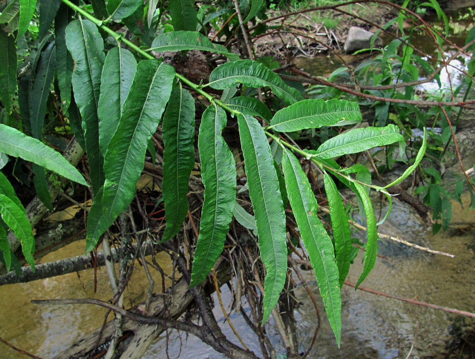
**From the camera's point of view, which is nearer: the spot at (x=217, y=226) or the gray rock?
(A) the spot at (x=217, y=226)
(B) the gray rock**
A

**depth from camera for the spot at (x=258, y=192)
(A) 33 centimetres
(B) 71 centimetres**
B

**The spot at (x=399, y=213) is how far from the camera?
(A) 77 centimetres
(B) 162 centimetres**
B

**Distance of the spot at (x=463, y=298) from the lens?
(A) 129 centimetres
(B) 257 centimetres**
A

